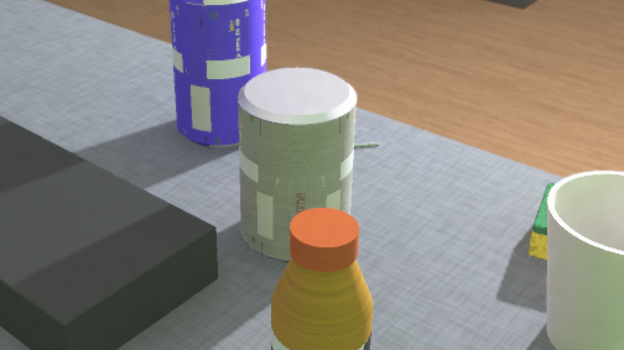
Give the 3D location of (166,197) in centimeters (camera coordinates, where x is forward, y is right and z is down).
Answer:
(65.8, -10.7, 1.7)

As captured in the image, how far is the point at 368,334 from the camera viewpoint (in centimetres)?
41.7

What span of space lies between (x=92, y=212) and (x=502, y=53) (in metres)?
1.967

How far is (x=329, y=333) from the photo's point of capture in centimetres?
40.0

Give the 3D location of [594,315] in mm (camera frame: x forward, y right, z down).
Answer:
(500, 149, 75)

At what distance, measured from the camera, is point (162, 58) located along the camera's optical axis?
33.95 inches

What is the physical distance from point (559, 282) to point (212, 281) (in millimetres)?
207

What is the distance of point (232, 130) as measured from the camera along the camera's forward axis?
70.8cm

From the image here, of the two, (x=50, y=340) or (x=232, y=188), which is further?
(x=232, y=188)

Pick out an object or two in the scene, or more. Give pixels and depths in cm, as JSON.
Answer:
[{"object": "cup", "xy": [609, 285], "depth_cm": 48.3}, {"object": "jar", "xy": [214, 40], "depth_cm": 66.4}, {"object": "bottle", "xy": [320, 340], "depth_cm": 40.2}, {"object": "can", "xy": [292, 152], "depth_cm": 54.8}]

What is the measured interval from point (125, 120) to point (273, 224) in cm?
23.5

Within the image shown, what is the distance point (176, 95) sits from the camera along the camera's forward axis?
2.342 feet

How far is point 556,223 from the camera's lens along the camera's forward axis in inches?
19.37

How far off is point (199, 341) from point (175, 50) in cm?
25.5

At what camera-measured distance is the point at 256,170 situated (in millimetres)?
564

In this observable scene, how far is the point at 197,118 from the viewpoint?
703 mm
